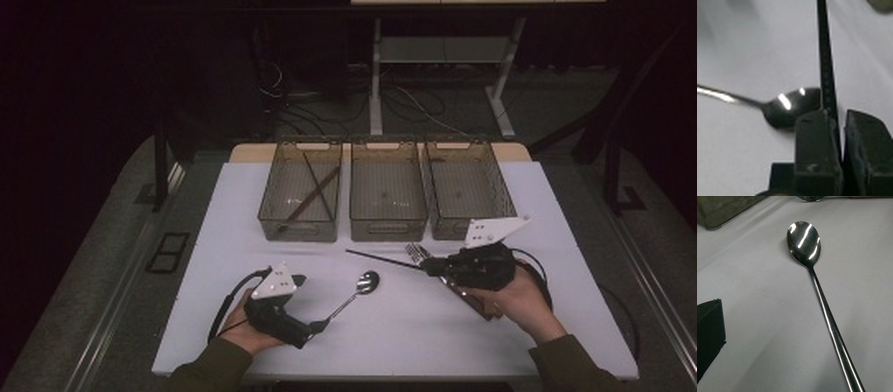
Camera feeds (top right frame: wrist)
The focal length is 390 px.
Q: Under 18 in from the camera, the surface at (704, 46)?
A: yes
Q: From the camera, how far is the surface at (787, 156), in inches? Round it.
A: 9 in
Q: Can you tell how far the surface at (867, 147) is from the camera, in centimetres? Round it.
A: 8 cm
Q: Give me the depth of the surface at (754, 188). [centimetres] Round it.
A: 22 cm
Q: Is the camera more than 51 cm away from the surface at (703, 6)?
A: no
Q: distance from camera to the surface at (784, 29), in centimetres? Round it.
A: 31 cm
